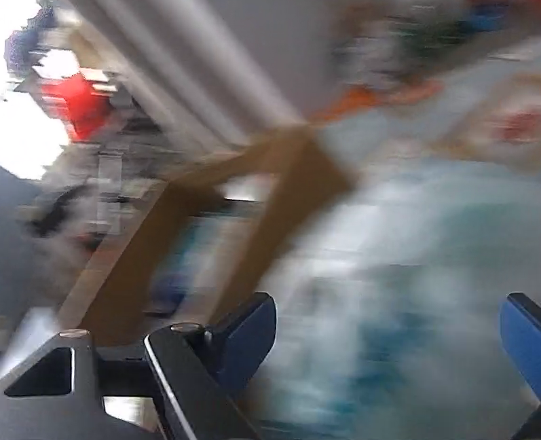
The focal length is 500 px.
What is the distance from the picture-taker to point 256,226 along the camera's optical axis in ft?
1.334

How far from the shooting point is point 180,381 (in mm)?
78

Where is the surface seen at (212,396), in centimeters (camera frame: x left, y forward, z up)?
(1.0, 7.4, -2.7)

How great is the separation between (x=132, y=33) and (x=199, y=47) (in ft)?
0.845

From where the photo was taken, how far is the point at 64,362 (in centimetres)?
8.6

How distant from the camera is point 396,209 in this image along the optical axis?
303 millimetres

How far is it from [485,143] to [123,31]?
159.0cm

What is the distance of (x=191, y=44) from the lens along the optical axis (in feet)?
5.664

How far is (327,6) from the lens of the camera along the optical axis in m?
1.982

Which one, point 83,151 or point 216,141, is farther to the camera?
point 83,151

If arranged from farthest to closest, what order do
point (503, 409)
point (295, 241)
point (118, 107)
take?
1. point (118, 107)
2. point (295, 241)
3. point (503, 409)

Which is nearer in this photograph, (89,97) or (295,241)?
(295,241)

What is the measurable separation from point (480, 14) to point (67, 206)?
6.378 feet

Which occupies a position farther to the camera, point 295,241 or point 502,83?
point 502,83

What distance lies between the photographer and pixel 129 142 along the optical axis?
2250 mm

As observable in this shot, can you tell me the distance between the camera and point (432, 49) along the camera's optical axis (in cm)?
172.2

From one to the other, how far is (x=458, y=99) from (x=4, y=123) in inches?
103.23

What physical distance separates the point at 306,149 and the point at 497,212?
0.224 meters

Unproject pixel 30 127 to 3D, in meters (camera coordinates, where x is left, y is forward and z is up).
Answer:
(1.372, 2.606, 0.477)

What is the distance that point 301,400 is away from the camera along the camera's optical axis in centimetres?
29.8

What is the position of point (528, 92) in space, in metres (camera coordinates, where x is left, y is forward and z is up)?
(-0.261, 0.463, 0.131)

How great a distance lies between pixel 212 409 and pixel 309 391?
0.769 feet

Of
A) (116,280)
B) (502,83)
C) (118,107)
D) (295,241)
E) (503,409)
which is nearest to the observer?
(503,409)
